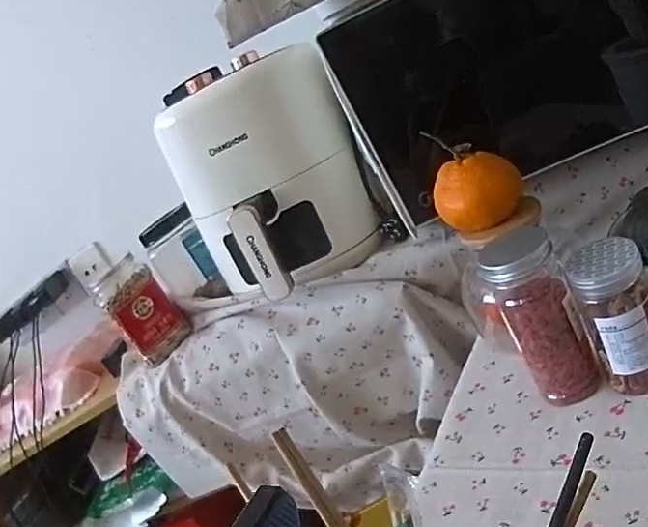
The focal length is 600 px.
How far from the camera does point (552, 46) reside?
1.839ft

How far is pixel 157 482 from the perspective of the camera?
88.6 centimetres

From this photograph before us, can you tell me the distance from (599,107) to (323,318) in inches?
15.88

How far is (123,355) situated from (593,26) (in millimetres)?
802

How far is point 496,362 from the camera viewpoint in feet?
1.873

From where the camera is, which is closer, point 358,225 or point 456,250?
point 456,250

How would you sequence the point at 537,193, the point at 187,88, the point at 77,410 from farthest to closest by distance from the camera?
the point at 77,410, the point at 187,88, the point at 537,193

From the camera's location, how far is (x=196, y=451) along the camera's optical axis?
2.625 ft

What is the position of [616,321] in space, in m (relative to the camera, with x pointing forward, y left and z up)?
(0.396, -0.212, -0.040)

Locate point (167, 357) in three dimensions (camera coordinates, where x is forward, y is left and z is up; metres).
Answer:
(0.833, 0.229, -0.127)

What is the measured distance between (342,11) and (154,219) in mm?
608

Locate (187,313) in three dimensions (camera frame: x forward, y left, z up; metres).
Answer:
(0.865, 0.203, -0.069)

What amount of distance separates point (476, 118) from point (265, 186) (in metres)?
0.263

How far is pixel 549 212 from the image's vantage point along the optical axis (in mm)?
653

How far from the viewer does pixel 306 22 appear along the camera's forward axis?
82.2 cm

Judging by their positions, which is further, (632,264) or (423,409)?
(423,409)

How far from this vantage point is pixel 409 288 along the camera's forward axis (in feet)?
2.274

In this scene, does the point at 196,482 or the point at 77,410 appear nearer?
the point at 196,482

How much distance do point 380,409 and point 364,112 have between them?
37.7 cm

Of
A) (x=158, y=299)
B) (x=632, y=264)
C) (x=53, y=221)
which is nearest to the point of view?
(x=632, y=264)

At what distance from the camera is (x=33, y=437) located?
0.936m

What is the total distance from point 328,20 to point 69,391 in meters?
0.717

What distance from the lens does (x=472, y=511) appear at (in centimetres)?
42.0
